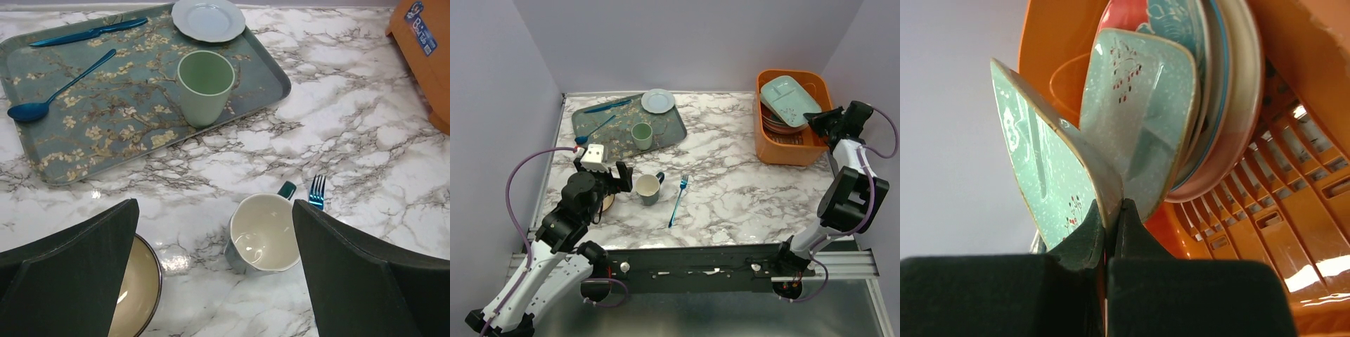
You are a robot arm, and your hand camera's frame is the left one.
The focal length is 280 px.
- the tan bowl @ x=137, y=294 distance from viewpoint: 33.1 cm.
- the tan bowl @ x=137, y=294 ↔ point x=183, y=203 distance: 13.3 cm.
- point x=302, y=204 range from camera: 13.6 cm.
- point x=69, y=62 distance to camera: 48.0 cm.
